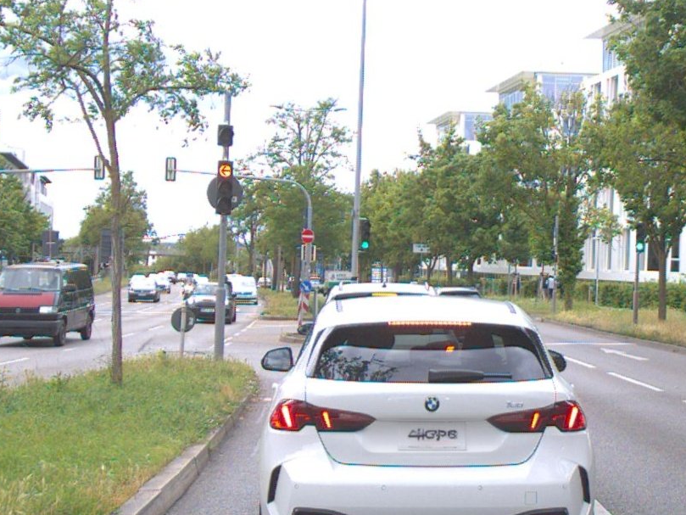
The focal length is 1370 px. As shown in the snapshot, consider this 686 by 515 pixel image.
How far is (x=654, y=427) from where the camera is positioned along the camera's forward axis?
50.6ft

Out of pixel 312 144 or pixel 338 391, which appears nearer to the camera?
pixel 338 391

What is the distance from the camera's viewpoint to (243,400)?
686 inches

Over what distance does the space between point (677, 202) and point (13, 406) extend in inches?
1062

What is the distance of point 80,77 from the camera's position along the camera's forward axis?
16.1 m

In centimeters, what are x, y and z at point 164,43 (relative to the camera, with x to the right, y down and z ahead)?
(-209, -239, 1631)

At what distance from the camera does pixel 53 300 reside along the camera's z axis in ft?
111

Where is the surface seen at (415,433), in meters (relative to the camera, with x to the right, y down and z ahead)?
(0.36, 0.84, 6.85)

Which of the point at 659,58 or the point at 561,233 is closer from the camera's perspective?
the point at 659,58

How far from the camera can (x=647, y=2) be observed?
105 ft

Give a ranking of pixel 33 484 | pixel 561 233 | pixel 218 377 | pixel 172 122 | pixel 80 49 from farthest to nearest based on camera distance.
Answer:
pixel 561 233, pixel 218 377, pixel 172 122, pixel 80 49, pixel 33 484

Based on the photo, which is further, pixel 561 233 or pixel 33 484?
pixel 561 233

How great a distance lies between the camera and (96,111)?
16.6m

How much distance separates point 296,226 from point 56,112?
1870 inches

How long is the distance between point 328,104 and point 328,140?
110 inches

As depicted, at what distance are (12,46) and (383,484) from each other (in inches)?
373

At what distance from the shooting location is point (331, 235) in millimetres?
66294

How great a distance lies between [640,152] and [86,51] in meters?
25.9

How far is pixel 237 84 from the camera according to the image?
16.4m

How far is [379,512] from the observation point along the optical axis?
22.0 ft

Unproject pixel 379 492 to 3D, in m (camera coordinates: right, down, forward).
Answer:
(0.18, 1.10, 6.73)

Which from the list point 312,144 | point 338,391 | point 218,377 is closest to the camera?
point 338,391

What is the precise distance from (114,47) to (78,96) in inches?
64.9
